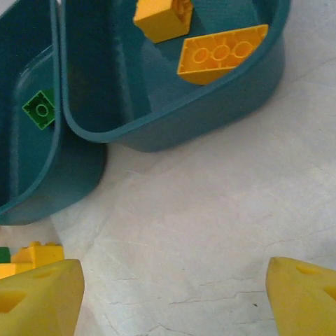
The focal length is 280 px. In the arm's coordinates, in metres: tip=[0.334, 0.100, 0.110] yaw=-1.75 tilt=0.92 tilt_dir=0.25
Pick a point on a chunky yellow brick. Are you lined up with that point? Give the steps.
Chunky yellow brick: pixel (162, 17)
Spot straight below the gripper: (248, 270)
Gap right in the picture ~ -0.042 m
Gap up in the picture ~ 0.203 m
Picture right, in the arm's axes = (cos(yaw), sin(yaw)) = (cos(-1.75), sin(-1.75)) = (-0.178, -0.984)
Picture up, in the arm's axes = (-sin(yaw), cos(yaw)) = (0.984, -0.178)
Move = gap right * picture right + gap up * picture up = -0.042 * (-0.178, -0.984) + 0.203 * (0.984, -0.178) = (0.207, 0.005) m
Target = tip + move = (0.334, 0.100) + (0.207, 0.005) = (0.541, 0.105) m
Length of the move = sqrt(0.207**2 + 0.005**2) = 0.207 m
Lined up (within 0.02 m)? 0.207 >= 0.02, so no
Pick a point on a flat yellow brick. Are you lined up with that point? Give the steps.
Flat yellow brick: pixel (222, 51)
Spot straight below the gripper: (248, 270)
Gap right in the picture ~ 0.004 m
Gap up in the picture ~ 0.150 m
Picture right, in the arm's axes = (cos(yaw), sin(yaw)) = (cos(-1.75), sin(-1.75)) = (-0.178, -0.984)
Picture up, in the arm's axes = (-sin(yaw), cos(yaw)) = (0.984, -0.178)
Move = gap right * picture right + gap up * picture up = 0.004 * (-0.178, -0.984) + 0.150 * (0.984, -0.178) = (0.147, -0.031) m
Target = tip + move = (0.334, 0.100) + (0.147, -0.031) = (0.481, 0.069) m
Length of the move = sqrt(0.147**2 + (-0.031)**2) = 0.150 m
Lined up (within 0.02 m)? 0.150 >= 0.02, so no
